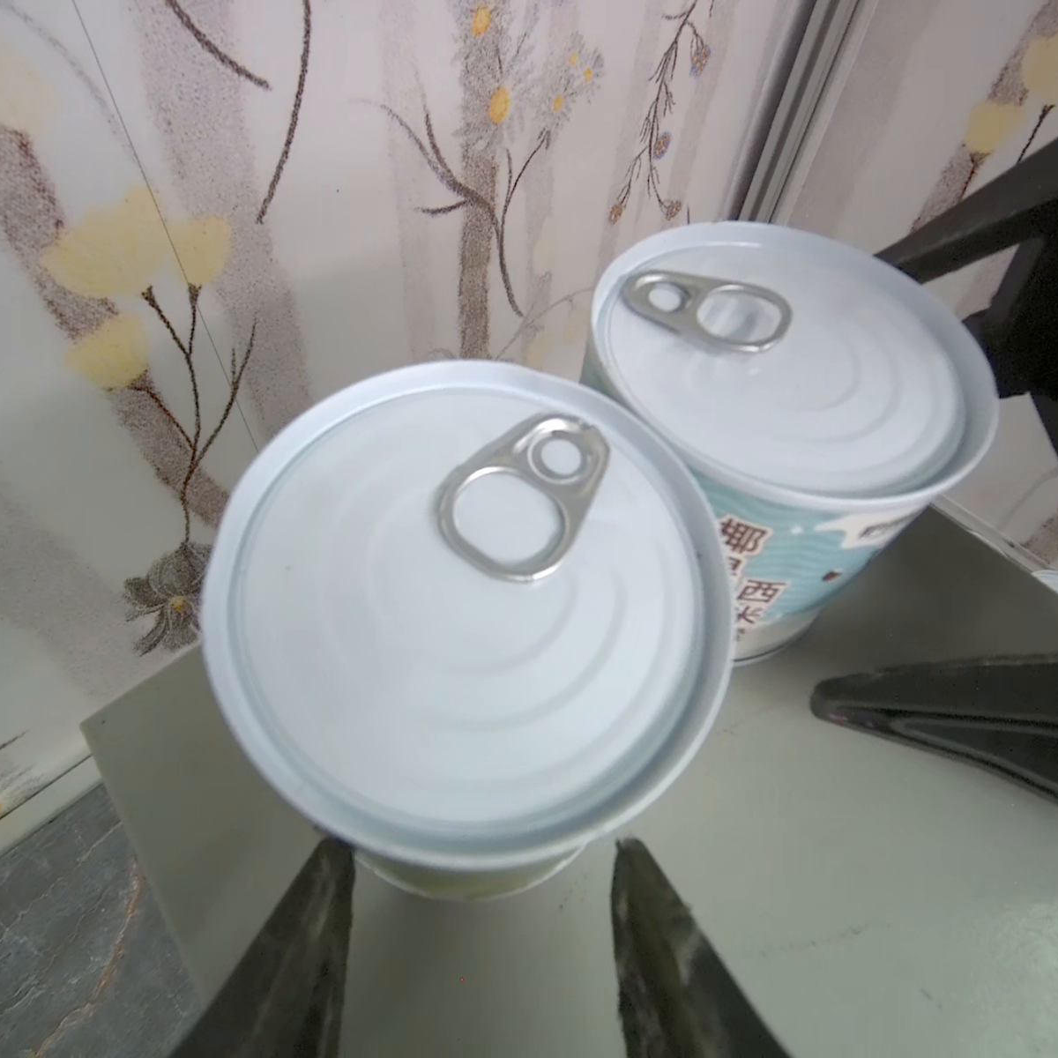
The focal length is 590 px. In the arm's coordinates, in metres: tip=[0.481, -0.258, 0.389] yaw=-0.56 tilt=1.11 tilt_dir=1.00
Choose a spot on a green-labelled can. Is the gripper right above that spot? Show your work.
Green-labelled can: pixel (468, 641)
Going straight down, the gripper lands at: (476, 864)
Error right in the picture ≈ -0.002 m
Error up in the picture ≈ 0.021 m
Picture right, in the arm's axes = (cos(yaw), sin(yaw)) = (cos(-0.56), sin(-0.56)) = (0.847, -0.531)
Picture up, in the arm's axes = (-sin(yaw), cos(yaw)) = (0.531, 0.847)
Move = error right × picture right + error up × picture up = -0.002 × (0.847, -0.531) + 0.021 × (0.531, 0.847) = (0.009, 0.019) m
New position = tip + move = (0.481, -0.258) + (0.009, 0.019) = (0.490, -0.239) m
Length of the move = √(0.009² + 0.019²) = 0.021 m
Lined up (within 0.02 m)? 0.021 ≥ 0.02, so no
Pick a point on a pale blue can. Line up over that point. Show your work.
Pale blue can: pixel (788, 385)
Going straight down, the gripper lands at: (476, 864)
Error right in the picture ≈ 0.057 m
Error up in the picture ≈ 0.069 m
Picture right, in the arm's axes = (cos(yaw), sin(yaw)) = (cos(-0.56), sin(-0.56)) = (0.847, -0.531)
Picture up, in the arm's axes = (-sin(yaw), cos(yaw)) = (0.531, 0.847)
Move = error right × picture right + error up × picture up = 0.057 × (0.847, -0.531) + 0.069 × (0.531, 0.847) = (0.085, 0.028) m
New position = tip + move = (0.481, -0.258) + (0.085, 0.028) = (0.566, -0.230) m
Length of the move = √(0.085² + 0.028²) = 0.089 m
Lined up before moving (within 0.02 m)? 0.089 ≥ 0.02, so no
